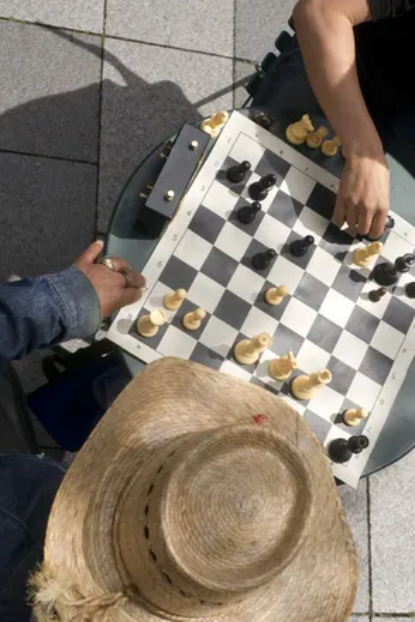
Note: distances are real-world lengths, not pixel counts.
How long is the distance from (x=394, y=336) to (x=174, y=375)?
35.2 inches

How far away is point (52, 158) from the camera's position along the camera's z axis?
286cm

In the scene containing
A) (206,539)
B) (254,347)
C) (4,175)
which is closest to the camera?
(206,539)

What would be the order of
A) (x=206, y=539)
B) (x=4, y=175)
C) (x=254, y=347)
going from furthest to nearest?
(x=4, y=175) → (x=254, y=347) → (x=206, y=539)

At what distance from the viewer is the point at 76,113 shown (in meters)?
2.93

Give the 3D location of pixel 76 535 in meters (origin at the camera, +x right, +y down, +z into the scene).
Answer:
(-0.23, 0.40, 1.34)

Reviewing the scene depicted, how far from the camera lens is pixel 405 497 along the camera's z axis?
9.33ft

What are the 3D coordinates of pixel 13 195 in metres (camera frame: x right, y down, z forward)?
(-0.70, -0.42, 2.79)

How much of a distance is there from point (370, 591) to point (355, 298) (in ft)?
3.87

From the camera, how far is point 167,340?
2.05 meters

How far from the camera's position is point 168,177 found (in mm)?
2071

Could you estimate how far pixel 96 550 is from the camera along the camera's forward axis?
1.32 meters

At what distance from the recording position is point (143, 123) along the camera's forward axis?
9.82 ft

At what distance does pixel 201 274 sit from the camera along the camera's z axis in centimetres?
212

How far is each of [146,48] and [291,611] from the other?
2.32m

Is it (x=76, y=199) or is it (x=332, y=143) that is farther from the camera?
(x=76, y=199)

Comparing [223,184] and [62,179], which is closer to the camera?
[223,184]

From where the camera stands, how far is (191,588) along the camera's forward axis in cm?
118

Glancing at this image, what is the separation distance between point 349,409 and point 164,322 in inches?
22.4

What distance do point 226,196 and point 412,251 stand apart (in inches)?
23.7

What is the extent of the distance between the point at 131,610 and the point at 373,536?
1.68m

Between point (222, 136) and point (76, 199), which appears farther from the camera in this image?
point (76, 199)

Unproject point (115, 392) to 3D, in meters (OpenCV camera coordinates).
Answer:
(-0.26, 0.23, 2.10)
